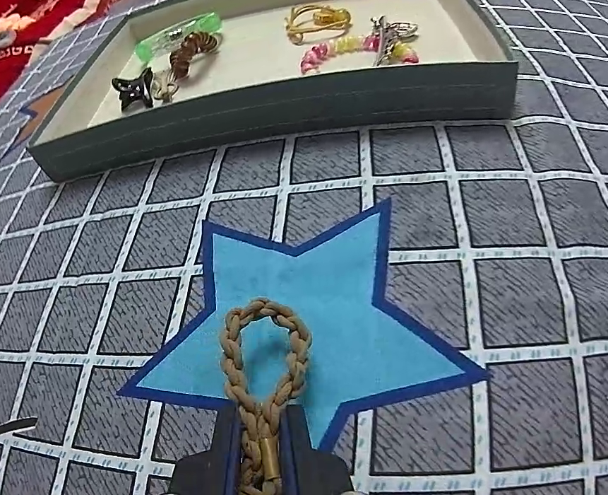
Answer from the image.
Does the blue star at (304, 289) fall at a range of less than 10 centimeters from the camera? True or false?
False
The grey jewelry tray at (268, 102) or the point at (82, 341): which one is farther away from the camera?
The grey jewelry tray at (268, 102) is further away.
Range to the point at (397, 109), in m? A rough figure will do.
It's about 0.21 meters away.
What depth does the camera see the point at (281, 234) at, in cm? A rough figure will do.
Roughly 19 centimeters.
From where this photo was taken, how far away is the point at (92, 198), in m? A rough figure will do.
That's 0.24 meters.
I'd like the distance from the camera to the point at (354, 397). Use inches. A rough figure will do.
Roughly 5 inches from the viewpoint.
